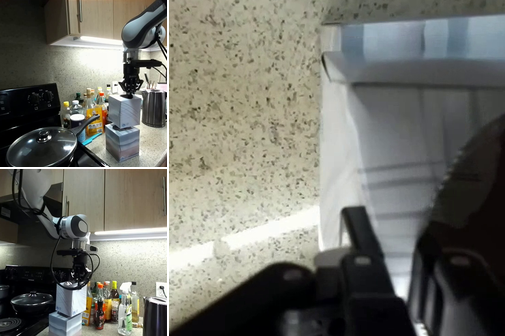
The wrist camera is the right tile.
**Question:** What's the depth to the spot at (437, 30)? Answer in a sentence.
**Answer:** Relative to the camera, the spot at (437, 30) sits at a depth of 28.0 centimeters.

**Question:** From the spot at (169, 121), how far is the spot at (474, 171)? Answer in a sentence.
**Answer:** The vector from the spot at (169, 121) to the spot at (474, 171) has a length of 30.6 centimeters.

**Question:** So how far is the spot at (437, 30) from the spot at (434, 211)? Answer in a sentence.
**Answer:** The direct distance between the spot at (437, 30) and the spot at (434, 211) works out to 14.8 centimeters.

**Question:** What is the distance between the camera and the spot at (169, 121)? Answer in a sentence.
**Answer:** The distance from the camera to the spot at (169, 121) is 40.6 centimeters.

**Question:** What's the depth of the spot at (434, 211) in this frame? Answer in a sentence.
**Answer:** In camera coordinates, the spot at (434, 211) has a depth of 16.2 centimeters.

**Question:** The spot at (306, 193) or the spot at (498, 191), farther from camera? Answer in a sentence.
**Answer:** Of the spot at (306, 193) and the spot at (498, 191), the camera is farther from the spot at (306, 193).

